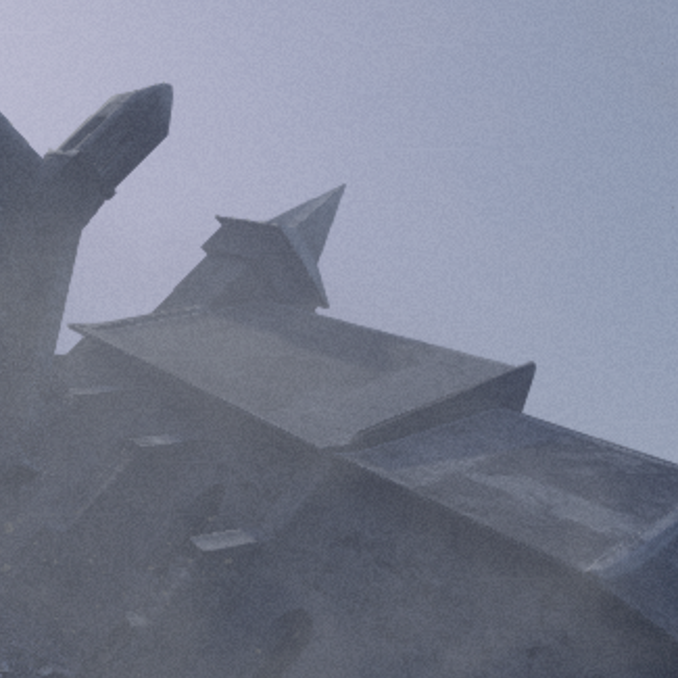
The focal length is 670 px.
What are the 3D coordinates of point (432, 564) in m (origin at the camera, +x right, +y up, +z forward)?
(1.77, -4.24, 11.94)

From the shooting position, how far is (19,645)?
1207 cm

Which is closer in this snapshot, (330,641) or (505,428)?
(330,641)

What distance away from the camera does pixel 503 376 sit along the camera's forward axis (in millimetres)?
18373

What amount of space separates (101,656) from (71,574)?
4.11 metres

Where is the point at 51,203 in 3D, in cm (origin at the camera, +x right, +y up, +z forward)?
(-712, 320, 1741)

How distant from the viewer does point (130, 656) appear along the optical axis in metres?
11.8

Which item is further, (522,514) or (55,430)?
(55,430)

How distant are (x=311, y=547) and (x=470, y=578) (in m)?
3.60

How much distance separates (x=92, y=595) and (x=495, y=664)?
31.7 feet

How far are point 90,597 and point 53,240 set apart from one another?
8606mm

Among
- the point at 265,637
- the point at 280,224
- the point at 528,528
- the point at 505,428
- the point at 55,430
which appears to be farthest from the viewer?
the point at 280,224

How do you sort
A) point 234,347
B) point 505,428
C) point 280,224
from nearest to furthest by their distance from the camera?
point 505,428 < point 234,347 < point 280,224

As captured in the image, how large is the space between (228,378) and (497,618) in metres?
10.8

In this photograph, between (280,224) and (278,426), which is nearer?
(278,426)

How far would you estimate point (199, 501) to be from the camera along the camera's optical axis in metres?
15.8

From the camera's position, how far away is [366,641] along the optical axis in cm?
1145

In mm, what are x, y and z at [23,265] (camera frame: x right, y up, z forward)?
(-6975, 1494, 15337)

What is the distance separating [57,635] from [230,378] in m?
8.01

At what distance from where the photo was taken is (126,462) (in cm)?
1608

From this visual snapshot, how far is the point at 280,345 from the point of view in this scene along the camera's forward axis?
22180 mm

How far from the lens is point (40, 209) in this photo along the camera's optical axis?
16.9 metres

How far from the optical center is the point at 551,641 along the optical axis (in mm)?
10023
